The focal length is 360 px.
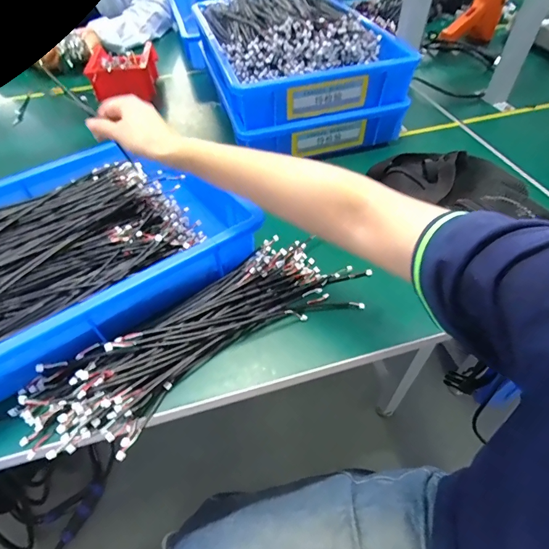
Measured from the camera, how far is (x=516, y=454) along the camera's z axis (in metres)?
0.282

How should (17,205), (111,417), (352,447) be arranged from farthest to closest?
(352,447) > (17,205) > (111,417)

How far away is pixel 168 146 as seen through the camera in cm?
37.6

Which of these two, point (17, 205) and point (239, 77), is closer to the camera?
point (17, 205)

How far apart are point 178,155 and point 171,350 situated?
0.660ft

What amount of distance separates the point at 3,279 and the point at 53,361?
131 millimetres

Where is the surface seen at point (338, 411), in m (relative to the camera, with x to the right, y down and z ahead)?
(0.211, 0.452, 1.203)

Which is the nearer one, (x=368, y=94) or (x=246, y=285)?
(x=246, y=285)

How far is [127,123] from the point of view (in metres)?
0.395

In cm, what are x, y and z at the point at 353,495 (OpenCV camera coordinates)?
(10.9, 30.3, 49.9)

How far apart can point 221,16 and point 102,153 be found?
1.250 feet

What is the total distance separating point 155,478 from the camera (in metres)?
1.015

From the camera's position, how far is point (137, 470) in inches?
39.28

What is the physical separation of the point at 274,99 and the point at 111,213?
280 mm

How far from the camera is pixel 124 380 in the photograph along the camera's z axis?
354 mm

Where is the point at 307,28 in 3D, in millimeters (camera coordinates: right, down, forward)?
(52, -385, 569)

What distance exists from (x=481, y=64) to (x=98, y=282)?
0.918 metres

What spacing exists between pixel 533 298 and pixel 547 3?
0.792m

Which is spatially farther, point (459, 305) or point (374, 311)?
point (374, 311)

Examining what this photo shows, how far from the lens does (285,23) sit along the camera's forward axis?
22.10 inches

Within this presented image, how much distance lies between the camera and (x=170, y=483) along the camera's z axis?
103.1 cm

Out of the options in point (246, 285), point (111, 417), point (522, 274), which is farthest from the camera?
point (246, 285)

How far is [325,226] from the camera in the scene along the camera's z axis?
339mm
